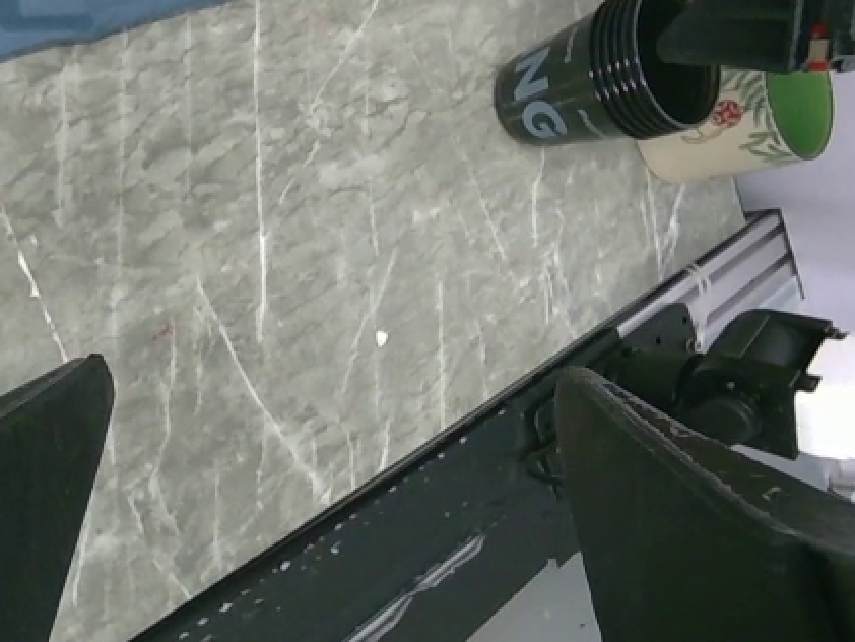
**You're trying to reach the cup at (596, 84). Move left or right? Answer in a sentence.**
Relative to my fingers, the cup at (596, 84) is on my right.

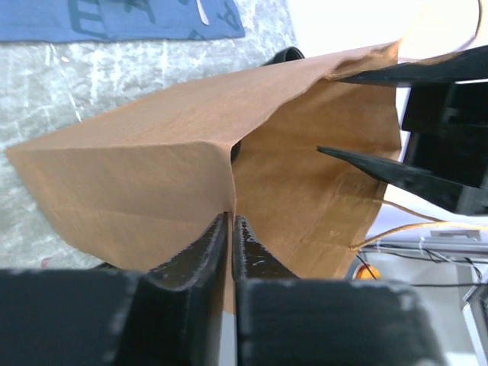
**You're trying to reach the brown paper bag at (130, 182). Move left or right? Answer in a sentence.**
Relative to my fingers, the brown paper bag at (130, 182) is on my left.

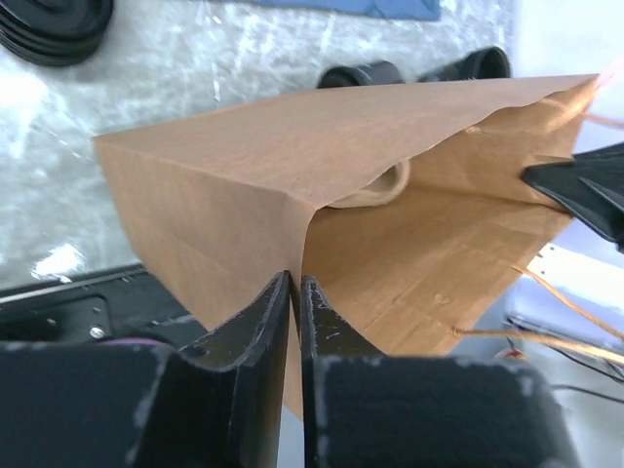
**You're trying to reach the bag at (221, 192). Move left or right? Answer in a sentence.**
Relative to my fingers, the bag at (221, 192) is on my left.

